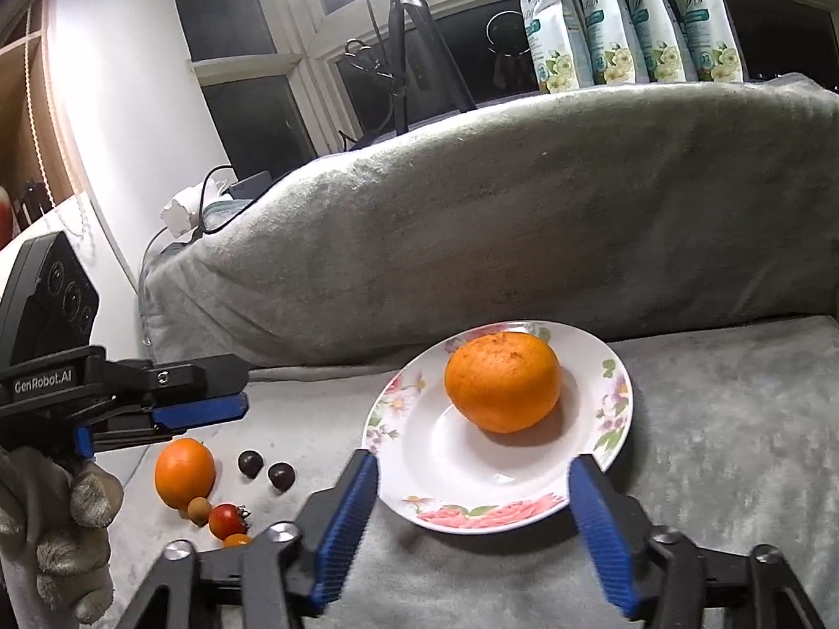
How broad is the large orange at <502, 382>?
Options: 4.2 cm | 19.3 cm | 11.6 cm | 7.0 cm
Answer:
7.0 cm
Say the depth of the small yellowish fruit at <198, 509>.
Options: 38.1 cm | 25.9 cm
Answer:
25.9 cm
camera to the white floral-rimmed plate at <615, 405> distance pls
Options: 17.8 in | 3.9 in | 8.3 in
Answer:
8.3 in
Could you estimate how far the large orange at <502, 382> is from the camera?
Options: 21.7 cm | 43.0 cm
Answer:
21.7 cm
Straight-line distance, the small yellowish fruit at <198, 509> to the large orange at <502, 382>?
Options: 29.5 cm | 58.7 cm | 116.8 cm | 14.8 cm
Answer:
29.5 cm
